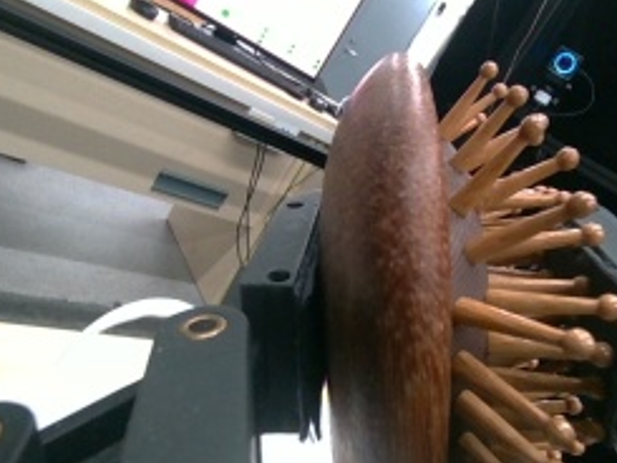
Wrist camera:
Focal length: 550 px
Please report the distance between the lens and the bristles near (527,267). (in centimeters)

9.3

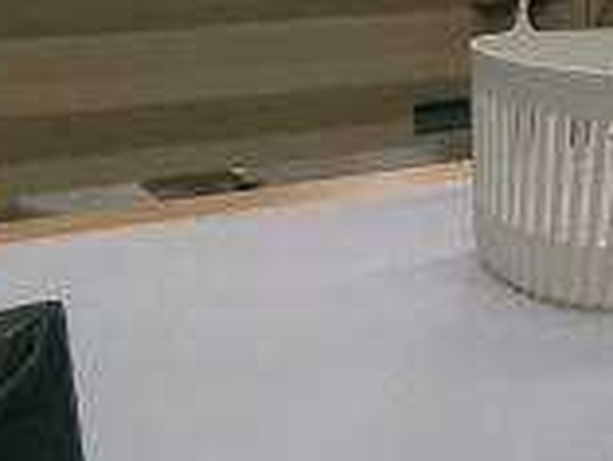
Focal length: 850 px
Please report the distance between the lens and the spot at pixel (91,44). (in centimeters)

143.2

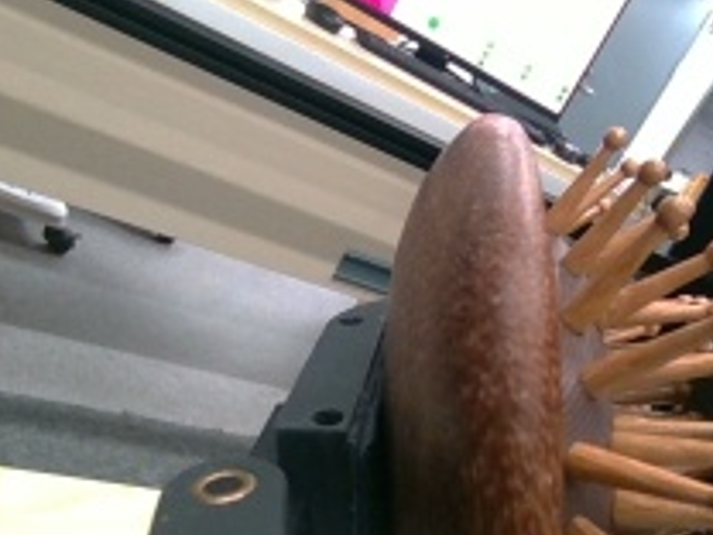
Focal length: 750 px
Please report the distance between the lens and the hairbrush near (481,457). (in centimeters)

6.8

